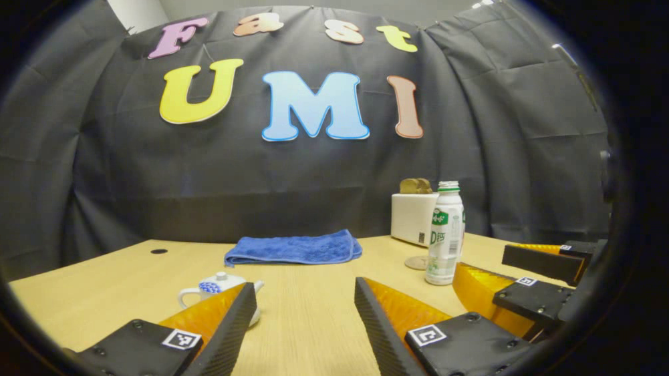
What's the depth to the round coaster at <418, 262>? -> 461 mm
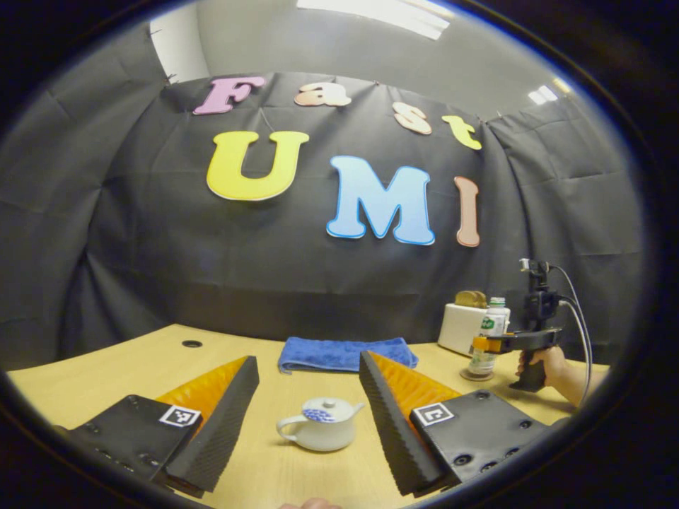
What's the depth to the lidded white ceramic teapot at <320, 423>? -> 195 mm
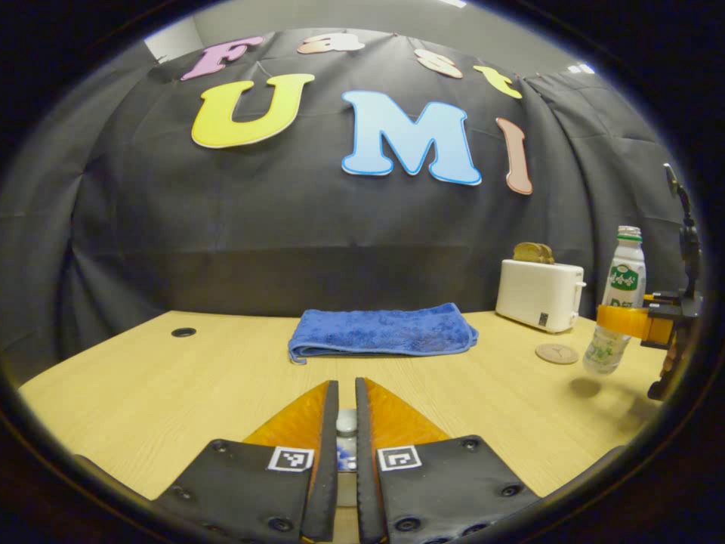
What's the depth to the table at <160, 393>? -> 202 mm
